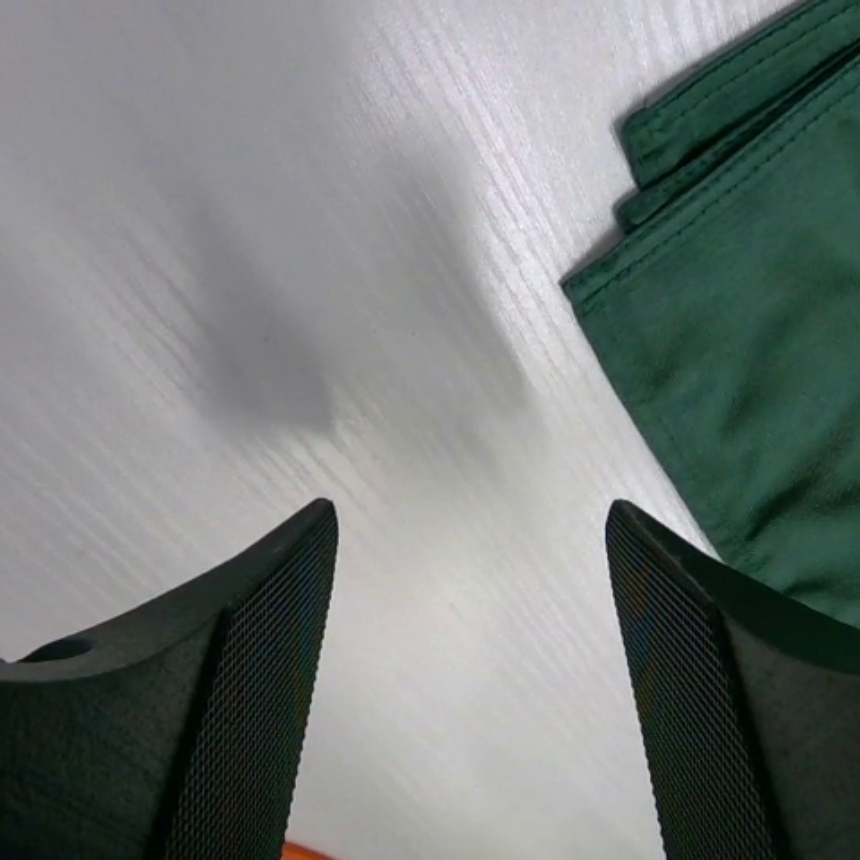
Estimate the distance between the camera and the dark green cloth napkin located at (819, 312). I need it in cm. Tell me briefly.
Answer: 18.1 cm.
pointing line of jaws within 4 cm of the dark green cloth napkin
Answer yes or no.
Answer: no
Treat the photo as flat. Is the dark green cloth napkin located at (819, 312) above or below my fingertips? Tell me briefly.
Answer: The dark green cloth napkin located at (819, 312) appears above the fingertips in the photo.
